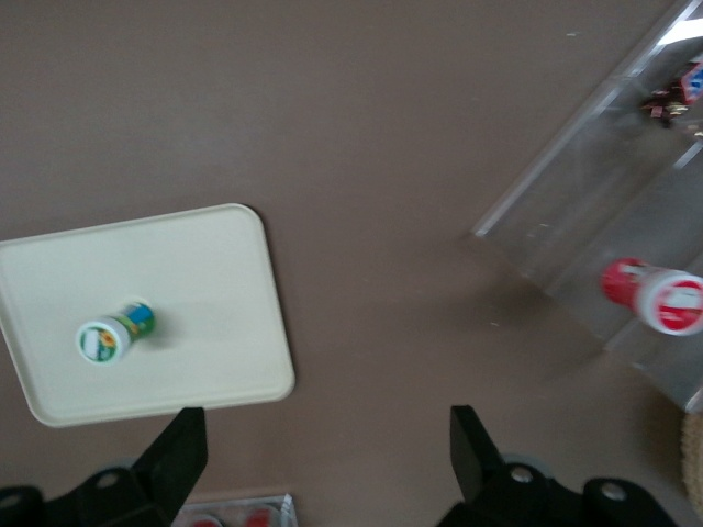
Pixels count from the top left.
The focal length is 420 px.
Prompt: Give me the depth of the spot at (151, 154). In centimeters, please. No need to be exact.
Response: ~52 cm

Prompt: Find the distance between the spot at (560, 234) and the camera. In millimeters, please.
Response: ~515 mm

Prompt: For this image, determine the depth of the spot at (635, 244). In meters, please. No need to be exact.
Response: ~0.51 m

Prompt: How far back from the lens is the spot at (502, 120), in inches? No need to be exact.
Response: ~19 in

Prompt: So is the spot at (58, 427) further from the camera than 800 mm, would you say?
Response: No

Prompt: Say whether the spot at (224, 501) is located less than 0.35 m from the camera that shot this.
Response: No

